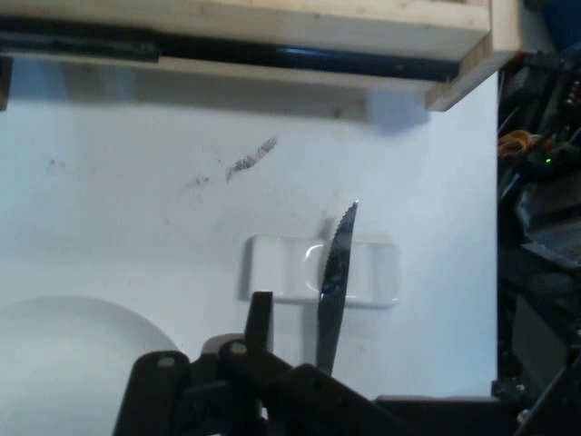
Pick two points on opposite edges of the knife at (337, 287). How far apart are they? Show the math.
Physical size ≈ 1.6 cm
Endpoints: (322, 285), (346, 289)
Apparent size = √((346 − 322)² + (289 − 285)²) = 24 px
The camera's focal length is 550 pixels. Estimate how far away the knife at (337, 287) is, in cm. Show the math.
Depth = focal length × physical size ÷ apparent size = 550 × 1.6 ÷ 24 = 36.7 cm
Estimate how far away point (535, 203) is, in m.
0.727
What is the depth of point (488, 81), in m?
0.434
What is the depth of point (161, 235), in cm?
37.9
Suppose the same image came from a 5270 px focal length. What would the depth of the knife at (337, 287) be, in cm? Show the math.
Depth = focal length × physical size ÷ apparent size = 5270 × 1.6 ÷ 24 = 351.3 cm
